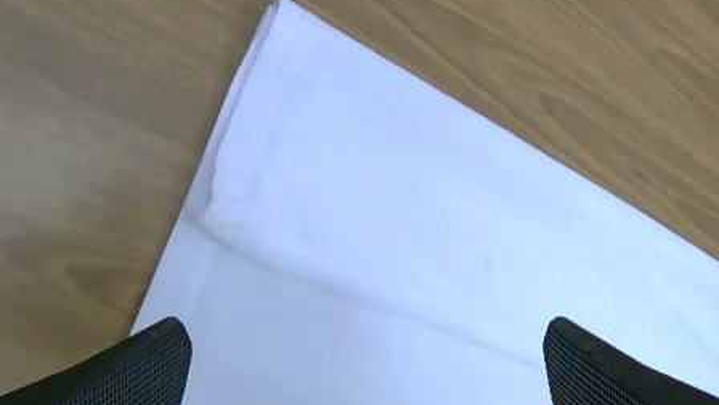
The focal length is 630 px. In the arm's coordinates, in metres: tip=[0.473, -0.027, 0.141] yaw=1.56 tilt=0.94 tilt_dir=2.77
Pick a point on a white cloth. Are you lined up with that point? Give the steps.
White cloth: pixel (376, 253)
Spot straight below the gripper: (243, 294)
Offset right in the picture ≈ 0.060 m
Offset up in the picture ≈ 0.017 m
Picture right, in the arm's axes = (cos(yaw), sin(yaw)) = (cos(1.56), sin(1.56)) = (0.011, 1.000)
Picture up, in the arm's axes = (-sin(yaw), cos(yaw)) = (-1.000, 0.011)
Move = offset right × picture right + offset up × picture up = 0.060 × (0.011, 1.000) + 0.017 × (-1.000, 0.011) = (-0.016, 0.060) m
New position = tip + move = (0.473, -0.027) + (-0.016, 0.060) = (0.457, 0.033) m
Distance to move = √((-0.016)² + 0.060²) = 0.062 m
Lined up (within 0.02 m)? 0.062 ≥ 0.02, so no
